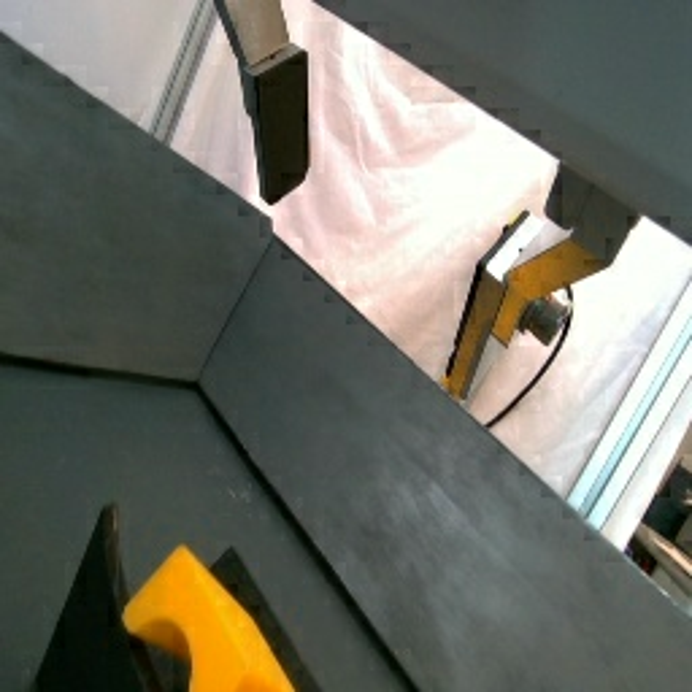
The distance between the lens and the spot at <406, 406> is 0.47m.
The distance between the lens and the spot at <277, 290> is 0.57m.
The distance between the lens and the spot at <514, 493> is 0.41m.
